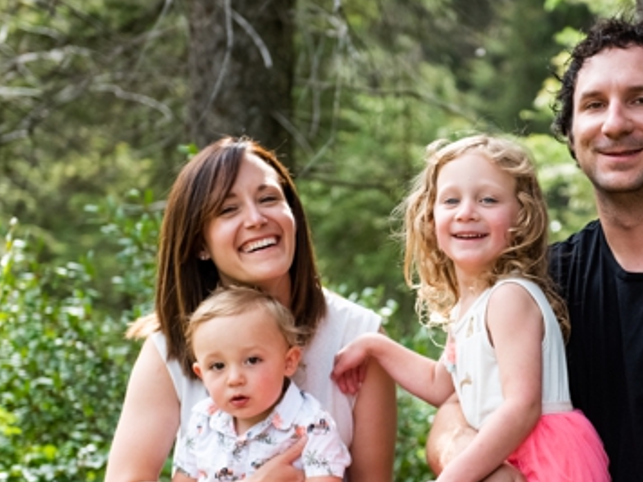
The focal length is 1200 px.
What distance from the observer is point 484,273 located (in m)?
2.81

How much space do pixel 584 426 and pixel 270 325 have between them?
2.59 feet

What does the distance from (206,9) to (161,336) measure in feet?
14.1

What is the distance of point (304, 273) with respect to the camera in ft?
10.2

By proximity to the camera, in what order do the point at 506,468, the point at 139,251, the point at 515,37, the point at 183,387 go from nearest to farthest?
1. the point at 506,468
2. the point at 183,387
3. the point at 139,251
4. the point at 515,37

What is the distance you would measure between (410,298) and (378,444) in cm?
637

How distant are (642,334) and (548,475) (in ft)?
1.29

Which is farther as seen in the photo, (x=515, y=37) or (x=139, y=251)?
(x=515, y=37)

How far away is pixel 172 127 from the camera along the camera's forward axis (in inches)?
349

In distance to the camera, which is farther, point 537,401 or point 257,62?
point 257,62

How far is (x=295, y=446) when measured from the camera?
2882mm

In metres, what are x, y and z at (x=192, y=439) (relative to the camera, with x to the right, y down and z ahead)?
(-0.32, 0.49, 2.99)

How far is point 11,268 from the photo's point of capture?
4910mm

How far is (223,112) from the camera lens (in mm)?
7060

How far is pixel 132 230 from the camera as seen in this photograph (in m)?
4.85

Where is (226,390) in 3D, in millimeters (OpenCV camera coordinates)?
(-223, 357, 2878)

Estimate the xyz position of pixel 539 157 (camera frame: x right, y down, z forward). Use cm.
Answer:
(133, -51, 728)

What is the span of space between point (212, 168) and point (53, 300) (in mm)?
2200

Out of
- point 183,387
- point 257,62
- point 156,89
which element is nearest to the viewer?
point 183,387

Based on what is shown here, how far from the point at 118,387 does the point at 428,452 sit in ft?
7.41

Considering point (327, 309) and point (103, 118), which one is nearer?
point (327, 309)

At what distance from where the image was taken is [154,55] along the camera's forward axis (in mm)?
8876

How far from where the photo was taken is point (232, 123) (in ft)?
23.2
